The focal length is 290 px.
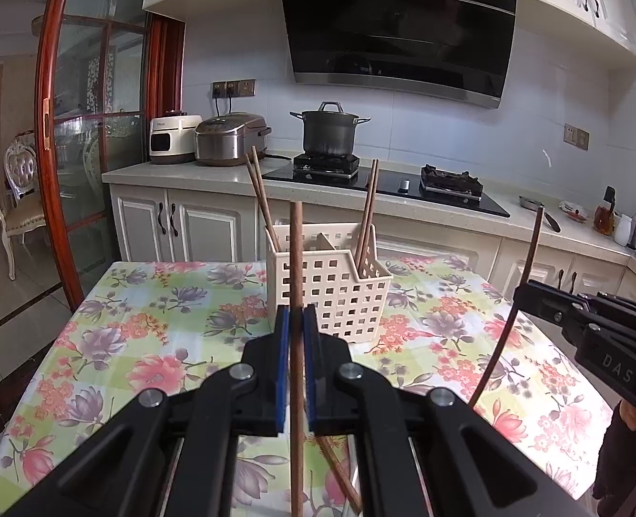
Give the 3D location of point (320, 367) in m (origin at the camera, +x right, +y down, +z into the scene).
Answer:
(0.001, 0.034, 0.086)

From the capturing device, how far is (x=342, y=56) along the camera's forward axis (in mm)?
986

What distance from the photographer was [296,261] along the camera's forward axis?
0.405ft

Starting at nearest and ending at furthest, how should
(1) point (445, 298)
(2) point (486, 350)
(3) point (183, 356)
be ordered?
(3) point (183, 356), (2) point (486, 350), (1) point (445, 298)

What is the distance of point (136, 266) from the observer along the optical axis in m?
0.52

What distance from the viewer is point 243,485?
0.662ft

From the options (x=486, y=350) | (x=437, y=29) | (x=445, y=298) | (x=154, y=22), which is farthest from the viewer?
(x=154, y=22)

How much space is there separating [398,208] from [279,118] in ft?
2.86

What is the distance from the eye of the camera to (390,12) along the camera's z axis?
77.6cm

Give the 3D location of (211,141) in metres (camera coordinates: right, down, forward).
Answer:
(-0.416, -0.462, 1.045)

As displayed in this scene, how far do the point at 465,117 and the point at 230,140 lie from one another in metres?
1.02

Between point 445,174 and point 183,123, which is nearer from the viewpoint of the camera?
point 445,174

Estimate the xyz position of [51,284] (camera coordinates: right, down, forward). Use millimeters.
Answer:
(-1945, 233, 1491)

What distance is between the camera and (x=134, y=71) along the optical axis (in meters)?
1.12

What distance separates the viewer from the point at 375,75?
1.02 metres

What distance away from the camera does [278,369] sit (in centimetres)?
8.6

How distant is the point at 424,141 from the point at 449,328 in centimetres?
101.6

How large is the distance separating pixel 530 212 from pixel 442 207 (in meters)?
0.43

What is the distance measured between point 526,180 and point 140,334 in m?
1.54

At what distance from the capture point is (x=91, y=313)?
0.37m

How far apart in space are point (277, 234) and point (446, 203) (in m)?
0.61

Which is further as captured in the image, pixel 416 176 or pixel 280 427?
pixel 416 176
